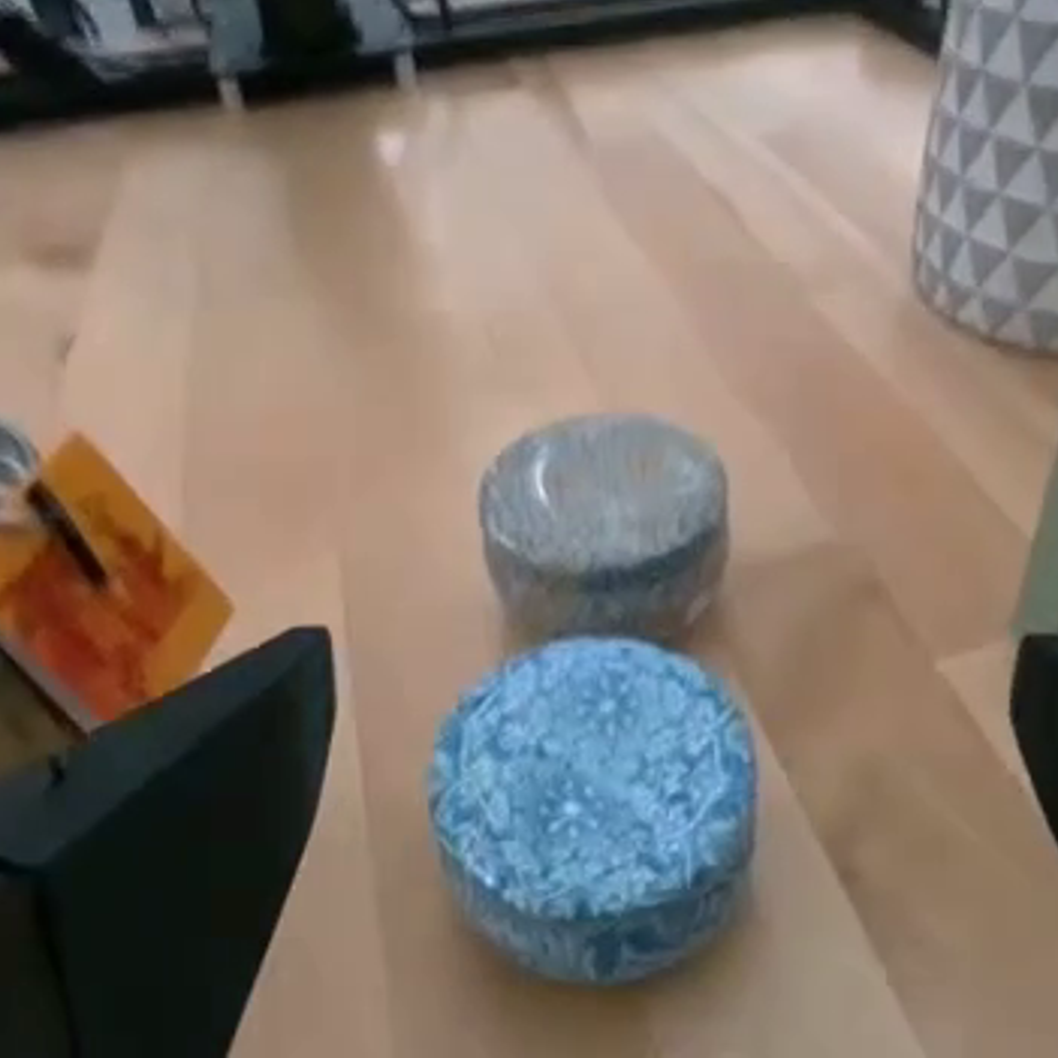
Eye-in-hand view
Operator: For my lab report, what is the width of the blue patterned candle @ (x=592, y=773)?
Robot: 5.9 centimeters
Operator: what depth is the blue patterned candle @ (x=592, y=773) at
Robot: 18.7 centimeters
